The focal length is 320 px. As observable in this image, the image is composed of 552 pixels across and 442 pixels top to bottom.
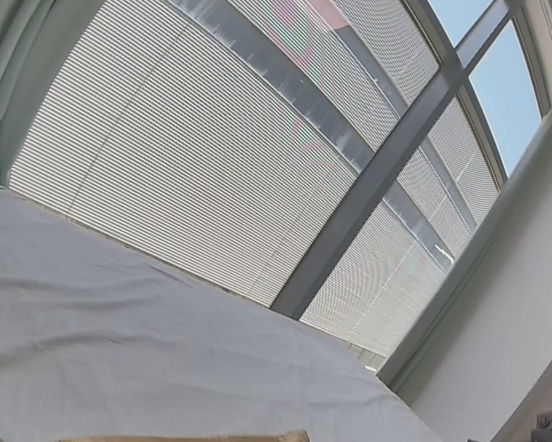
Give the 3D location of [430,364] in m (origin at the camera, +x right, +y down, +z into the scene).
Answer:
(1.069, 0.956, 1.893)

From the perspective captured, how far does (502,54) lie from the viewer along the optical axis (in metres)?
1.828

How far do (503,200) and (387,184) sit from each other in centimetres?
112.6

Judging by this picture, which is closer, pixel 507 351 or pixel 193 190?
pixel 193 190

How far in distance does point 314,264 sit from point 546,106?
97.91 inches

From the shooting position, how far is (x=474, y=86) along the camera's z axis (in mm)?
1780

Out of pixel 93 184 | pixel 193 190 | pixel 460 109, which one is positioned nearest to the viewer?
pixel 93 184

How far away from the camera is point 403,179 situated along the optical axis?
5.541 ft

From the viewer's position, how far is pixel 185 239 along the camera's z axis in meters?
1.304

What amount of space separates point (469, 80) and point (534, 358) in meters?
1.746

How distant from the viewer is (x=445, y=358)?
1.846 meters

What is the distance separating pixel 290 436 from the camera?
50.4 cm

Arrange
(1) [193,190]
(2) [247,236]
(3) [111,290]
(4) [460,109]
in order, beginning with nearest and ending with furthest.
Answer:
(3) [111,290] < (1) [193,190] < (2) [247,236] < (4) [460,109]

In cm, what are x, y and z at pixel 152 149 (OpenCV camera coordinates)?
(-43.7, -26.5, 115.6)

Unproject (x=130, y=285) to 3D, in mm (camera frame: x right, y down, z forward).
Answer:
(-380, 149, 800)

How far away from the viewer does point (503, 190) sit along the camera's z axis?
6.631 ft

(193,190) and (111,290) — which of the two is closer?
(111,290)

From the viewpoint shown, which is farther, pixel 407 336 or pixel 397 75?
pixel 407 336

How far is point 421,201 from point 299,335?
109.6 cm

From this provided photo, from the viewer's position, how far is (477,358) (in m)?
1.703

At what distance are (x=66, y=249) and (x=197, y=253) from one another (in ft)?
2.068

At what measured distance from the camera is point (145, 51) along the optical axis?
104.8cm

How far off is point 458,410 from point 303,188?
1703mm
